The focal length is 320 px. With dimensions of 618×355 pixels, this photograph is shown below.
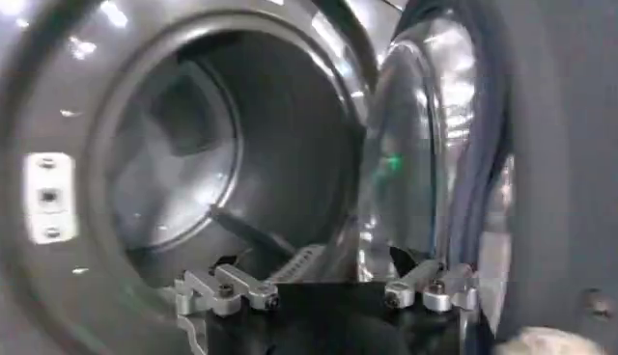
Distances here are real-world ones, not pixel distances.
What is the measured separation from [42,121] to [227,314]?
0.27 metres

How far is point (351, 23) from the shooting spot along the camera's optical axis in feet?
1.53

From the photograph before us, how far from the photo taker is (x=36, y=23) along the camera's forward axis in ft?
0.85

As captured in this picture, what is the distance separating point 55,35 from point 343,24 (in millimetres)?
344

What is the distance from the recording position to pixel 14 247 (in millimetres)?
283

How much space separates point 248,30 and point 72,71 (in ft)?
0.61

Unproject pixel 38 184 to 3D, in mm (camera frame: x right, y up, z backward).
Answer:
(-248, -3, -288)

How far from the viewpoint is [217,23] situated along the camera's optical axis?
0.35 meters

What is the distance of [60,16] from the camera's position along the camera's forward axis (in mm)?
269

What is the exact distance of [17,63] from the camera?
0.26 m

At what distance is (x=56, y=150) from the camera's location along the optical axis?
290 mm

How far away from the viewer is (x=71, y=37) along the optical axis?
277mm

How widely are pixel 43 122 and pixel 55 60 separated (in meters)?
0.06

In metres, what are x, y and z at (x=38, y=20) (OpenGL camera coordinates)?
(-0.221, 0.131, -0.259)
